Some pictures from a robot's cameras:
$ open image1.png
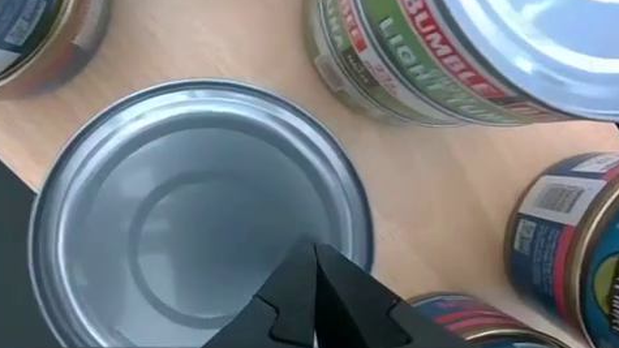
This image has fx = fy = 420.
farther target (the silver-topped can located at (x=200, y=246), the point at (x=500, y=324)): point at (x=500, y=324)
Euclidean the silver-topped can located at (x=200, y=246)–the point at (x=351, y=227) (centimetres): 4
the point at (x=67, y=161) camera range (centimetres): 10
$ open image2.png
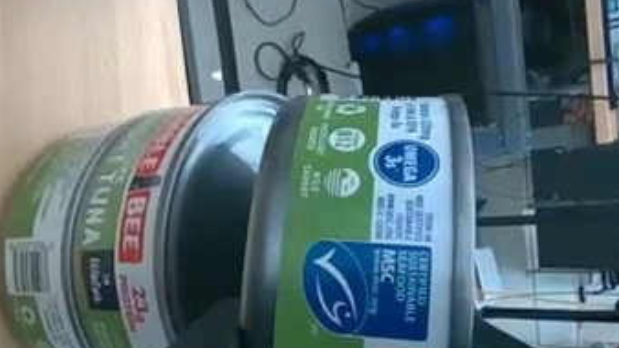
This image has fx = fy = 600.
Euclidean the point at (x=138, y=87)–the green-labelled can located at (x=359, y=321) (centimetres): 14
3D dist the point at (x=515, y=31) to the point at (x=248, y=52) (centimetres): 99
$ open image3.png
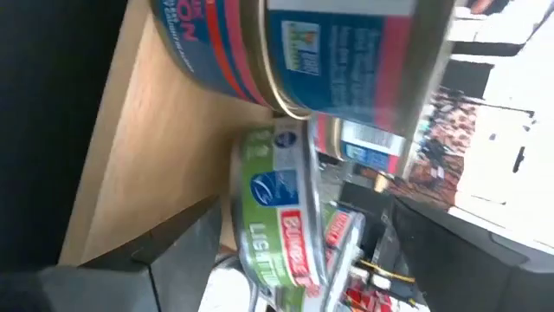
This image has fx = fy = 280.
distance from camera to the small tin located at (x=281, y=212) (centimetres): 11
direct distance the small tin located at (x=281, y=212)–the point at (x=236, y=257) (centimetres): 3
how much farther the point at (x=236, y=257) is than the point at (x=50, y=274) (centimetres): 9
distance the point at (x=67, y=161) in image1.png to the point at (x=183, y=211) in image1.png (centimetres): 3
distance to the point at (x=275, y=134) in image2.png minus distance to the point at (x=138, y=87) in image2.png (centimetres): -10
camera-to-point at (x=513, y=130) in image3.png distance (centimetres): 258
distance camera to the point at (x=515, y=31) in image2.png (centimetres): 214
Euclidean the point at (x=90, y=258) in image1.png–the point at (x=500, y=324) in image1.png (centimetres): 14
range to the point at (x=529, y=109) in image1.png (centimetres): 9
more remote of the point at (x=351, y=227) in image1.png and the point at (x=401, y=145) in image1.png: point at (x=401, y=145) in image1.png
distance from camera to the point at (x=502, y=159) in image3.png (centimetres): 265
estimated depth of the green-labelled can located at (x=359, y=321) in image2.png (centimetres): 8
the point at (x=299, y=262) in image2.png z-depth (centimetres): 8
